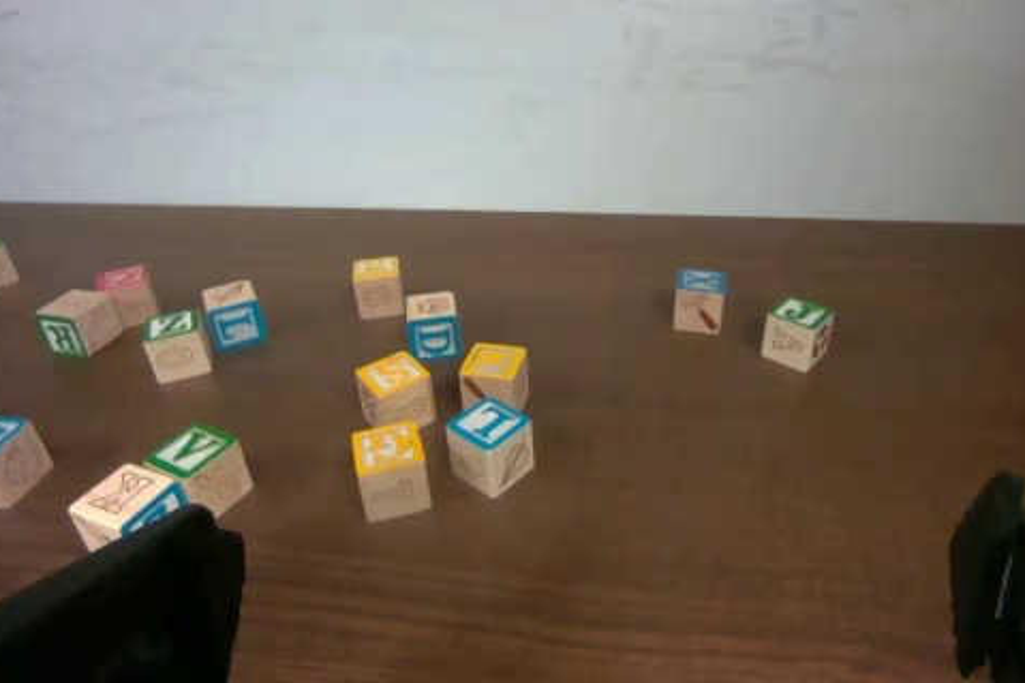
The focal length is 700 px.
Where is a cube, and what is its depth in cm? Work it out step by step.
Position in the image: (493, 429)
Opposite edges: (454, 474), (527, 417)
Apparent size = sqrt((527 - 454)^2 + (474 - 417)^2) = 93 px
Actual size ≈ 4.5 cm
Depth = focal length * actual size / apparent size = 700 * 4.5 / 93 = 33.9 cm
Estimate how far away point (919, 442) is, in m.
0.359
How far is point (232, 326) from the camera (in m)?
0.438
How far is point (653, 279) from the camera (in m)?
0.516
